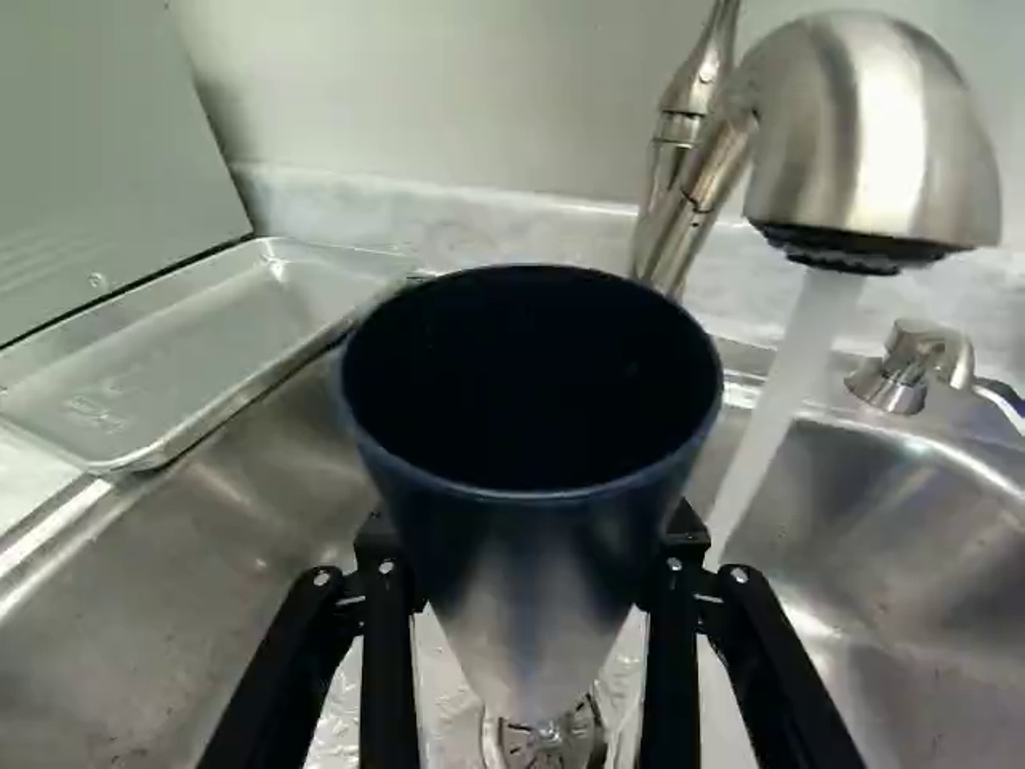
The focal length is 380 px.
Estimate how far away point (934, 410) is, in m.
0.266
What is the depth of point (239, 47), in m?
0.374
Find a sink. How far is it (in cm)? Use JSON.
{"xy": [944, 545], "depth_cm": 24.1}
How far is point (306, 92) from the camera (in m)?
0.382
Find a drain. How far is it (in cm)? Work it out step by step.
Pixel: (548, 744)
Opposite edges: (481, 746), (605, 728)
Size in the image = √((605 − 481)² + (746 − 728)²) = 125 px
Actual size ≈ 9.8 cm
Depth = focal length × actual size ÷ size in the image = 380 × 9.8 ÷ 125 = 29.8 cm
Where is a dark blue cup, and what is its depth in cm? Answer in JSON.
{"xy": [526, 535], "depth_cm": 6.3}
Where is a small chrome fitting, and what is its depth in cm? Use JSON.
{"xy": [904, 367], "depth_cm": 25.9}
